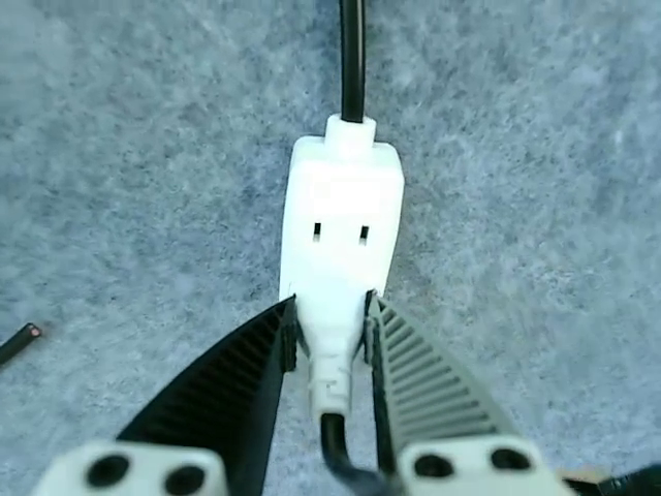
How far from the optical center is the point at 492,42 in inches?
3.80

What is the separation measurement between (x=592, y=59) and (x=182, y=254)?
10.7 cm

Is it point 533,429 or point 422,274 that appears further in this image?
point 533,429

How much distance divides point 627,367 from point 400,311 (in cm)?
11.7

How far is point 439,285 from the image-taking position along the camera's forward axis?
14.0cm

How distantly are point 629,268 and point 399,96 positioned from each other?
94 mm

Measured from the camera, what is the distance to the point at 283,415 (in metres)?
0.177

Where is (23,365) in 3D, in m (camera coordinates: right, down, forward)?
(-0.096, 0.037, 0.146)

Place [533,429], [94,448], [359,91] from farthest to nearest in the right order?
[533,429]
[359,91]
[94,448]

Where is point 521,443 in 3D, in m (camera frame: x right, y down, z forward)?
(0.031, 0.032, 0.076)

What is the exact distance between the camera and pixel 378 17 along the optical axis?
0.092 m

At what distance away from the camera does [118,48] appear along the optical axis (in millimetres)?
91

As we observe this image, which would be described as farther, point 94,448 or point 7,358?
point 7,358

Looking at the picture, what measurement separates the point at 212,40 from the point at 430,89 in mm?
46

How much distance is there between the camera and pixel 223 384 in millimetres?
96

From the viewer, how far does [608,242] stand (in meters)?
0.134

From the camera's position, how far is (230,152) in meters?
0.107
